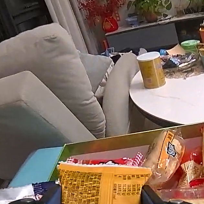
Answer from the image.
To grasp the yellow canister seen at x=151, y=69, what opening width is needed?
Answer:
about 7.8 centimeters
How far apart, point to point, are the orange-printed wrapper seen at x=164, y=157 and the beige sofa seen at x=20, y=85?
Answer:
about 30.0 centimeters
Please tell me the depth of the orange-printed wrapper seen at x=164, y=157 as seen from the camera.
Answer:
about 26.7 centimeters
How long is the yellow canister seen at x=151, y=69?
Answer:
about 13.5 centimeters
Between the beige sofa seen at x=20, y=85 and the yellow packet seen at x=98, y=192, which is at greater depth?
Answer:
the beige sofa
